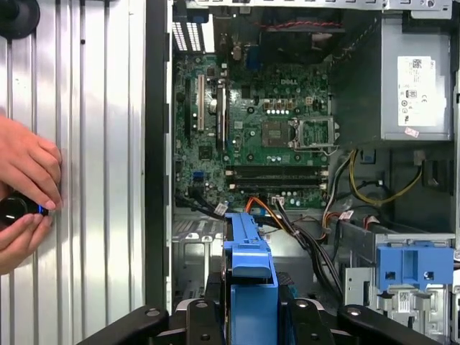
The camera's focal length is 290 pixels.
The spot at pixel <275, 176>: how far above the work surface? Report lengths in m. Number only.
0.024

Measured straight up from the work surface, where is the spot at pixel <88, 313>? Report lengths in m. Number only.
0.000

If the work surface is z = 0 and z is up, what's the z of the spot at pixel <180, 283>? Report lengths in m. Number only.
0.000

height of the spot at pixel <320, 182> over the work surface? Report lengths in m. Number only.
0.028

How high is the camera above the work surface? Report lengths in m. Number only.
0.471

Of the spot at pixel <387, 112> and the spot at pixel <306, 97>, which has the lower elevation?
spot at pixel <306, 97>

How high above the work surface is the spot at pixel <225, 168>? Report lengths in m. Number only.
0.024

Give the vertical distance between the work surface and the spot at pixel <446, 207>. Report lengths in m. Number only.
0.147

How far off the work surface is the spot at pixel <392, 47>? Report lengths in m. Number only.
0.156

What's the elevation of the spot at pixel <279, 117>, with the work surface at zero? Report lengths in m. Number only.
0.017

